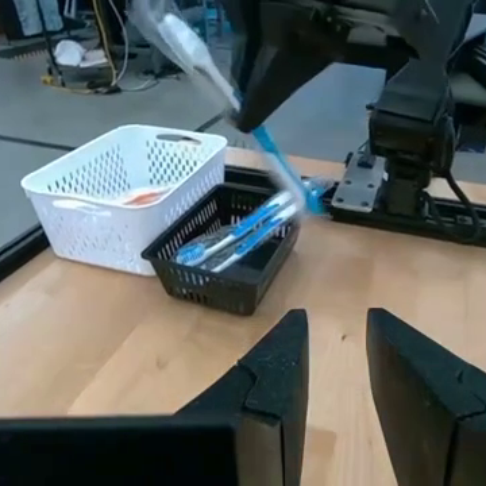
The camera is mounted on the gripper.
> Determine if the blue-bristled toothbrush located at column 261, row 235 is positioned left of the end effector.
(A) Yes
(B) No
(A)
> How far does the black basket located at column 228, row 290 sit to either side of the jaws?
(A) left: 7 cm
(B) right: 7 cm
(A)
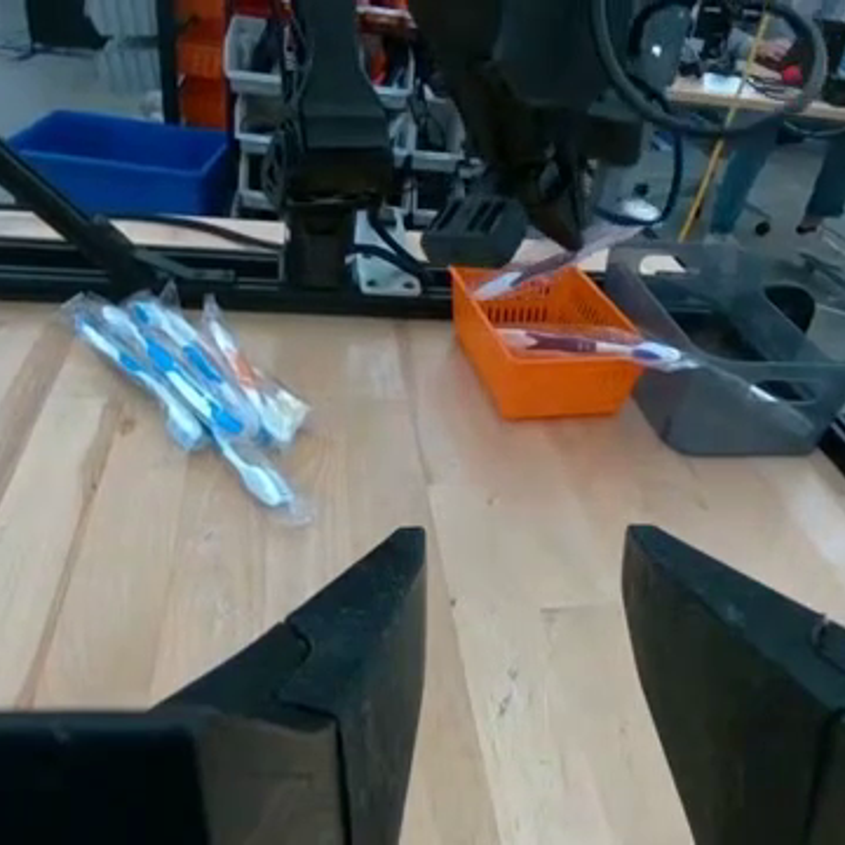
> Determine if the orange bin located at column 548, row 386 is positioned left of the end effector.
(A) Yes
(B) No
(B)
> How far does the grey bin located at column 756, row 402 sit to either side of the jaws?
(A) left: 19 cm
(B) right: 19 cm
(B)
